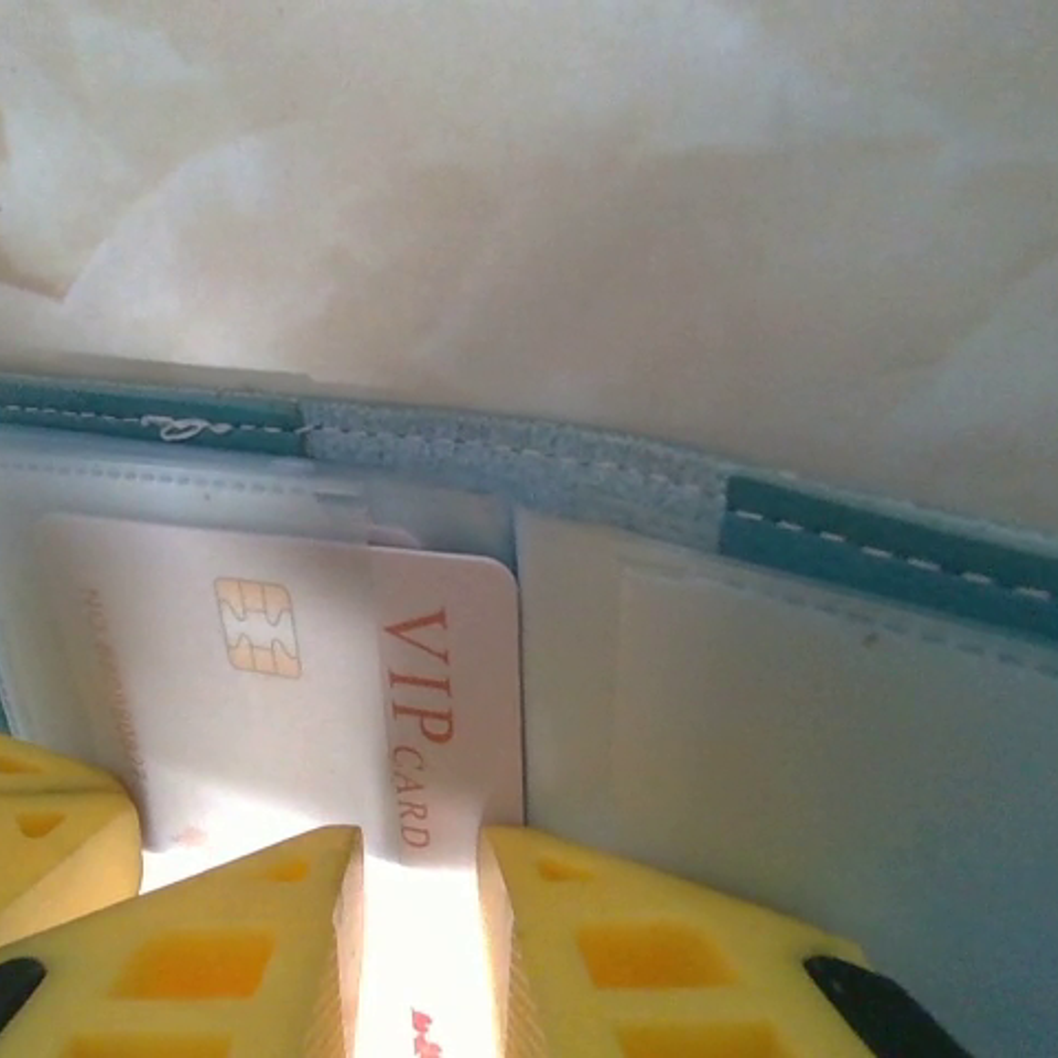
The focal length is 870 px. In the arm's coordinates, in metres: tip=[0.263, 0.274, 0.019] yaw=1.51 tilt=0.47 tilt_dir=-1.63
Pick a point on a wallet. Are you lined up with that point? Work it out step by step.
Wallet: at (825, 704)
Where the gripper would land: (432, 858)
Offset right in the picture ~ 0.033 m
Offset up in the picture ~ 0.029 m
Picture right, in the arm's axes = (cos(yaw), sin(yaw)) = (cos(1.51), sin(1.51)) = (0.061, 0.998)
Picture up, in the arm's axes = (-sin(yaw), cos(yaw)) = (-0.998, 0.061)
Move = offset right * picture right + offset up * picture up = 0.033 * (0.061, 0.998) + 0.029 * (-0.998, 0.061) = (-0.027, 0.035) m
Goal = tip + move = (0.263, 0.274) + (-0.027, 0.035) = (0.236, 0.309) m
Length of the move = sqrt((-0.027)**2 + 0.035**2) = 0.044 m
Lined up (within 0.02 m)? 0.044 >= 0.02, so no
